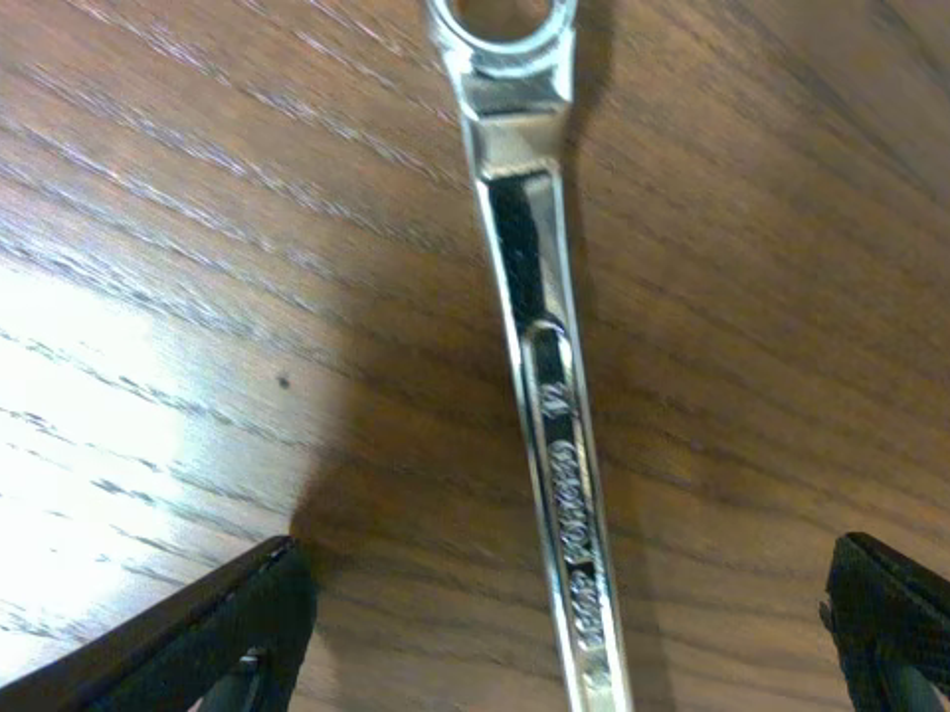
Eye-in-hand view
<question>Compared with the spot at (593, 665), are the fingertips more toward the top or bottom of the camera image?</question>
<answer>Top.</answer>
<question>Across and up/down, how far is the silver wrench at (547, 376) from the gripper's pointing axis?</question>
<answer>Left: 0.1 in and up: 1.1 in.</answer>
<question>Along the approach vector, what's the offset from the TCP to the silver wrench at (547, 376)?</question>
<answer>0.5 in.</answer>
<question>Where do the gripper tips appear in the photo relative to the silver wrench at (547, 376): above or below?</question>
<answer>Below.</answer>
